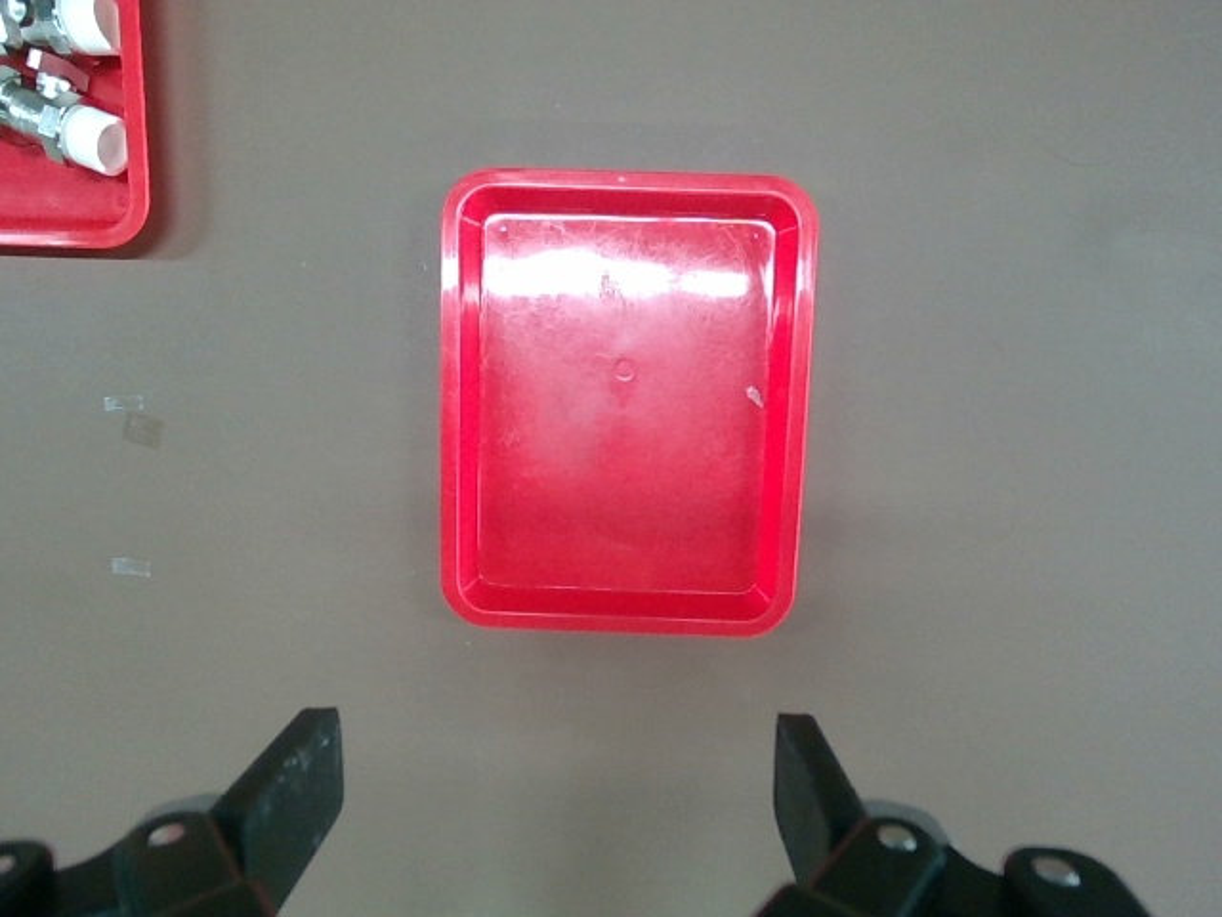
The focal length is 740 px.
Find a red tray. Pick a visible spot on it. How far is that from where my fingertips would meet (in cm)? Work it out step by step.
Where the fingertips would meet: pixel (567, 730), depth ≈ 16.4 cm
Red tray: pixel (631, 310), depth ≈ 55.1 cm
Forward = object depth − fingertip depth = 55.1 − 16.4 = 38.7 cm
Right of the fingertips ≈ 2.2 cm
Down from the fingertips ≈ -17.2 cm
Straight-line distance = √(forward² + right² + down²) = √(38.7² + 2.2² + (-17.2)²) = 42.4 cm
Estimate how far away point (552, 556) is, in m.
0.576
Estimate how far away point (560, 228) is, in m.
0.544
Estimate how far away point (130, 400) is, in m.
0.570
